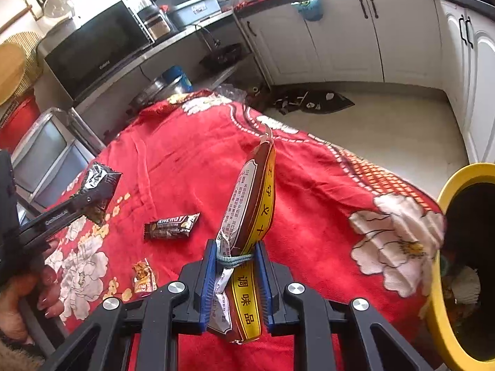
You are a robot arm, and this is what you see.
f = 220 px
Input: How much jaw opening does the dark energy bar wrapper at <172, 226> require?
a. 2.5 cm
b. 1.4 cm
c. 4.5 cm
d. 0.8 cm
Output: a. 2.5 cm
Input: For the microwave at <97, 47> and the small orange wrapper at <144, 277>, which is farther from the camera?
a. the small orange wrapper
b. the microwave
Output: b. the microwave
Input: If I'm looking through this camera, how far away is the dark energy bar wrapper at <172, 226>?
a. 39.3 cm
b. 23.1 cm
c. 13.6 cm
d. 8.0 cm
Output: b. 23.1 cm
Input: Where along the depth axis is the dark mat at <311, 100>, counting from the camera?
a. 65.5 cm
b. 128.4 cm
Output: b. 128.4 cm
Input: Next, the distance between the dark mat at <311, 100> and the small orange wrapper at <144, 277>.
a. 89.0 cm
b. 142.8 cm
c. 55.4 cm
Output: b. 142.8 cm
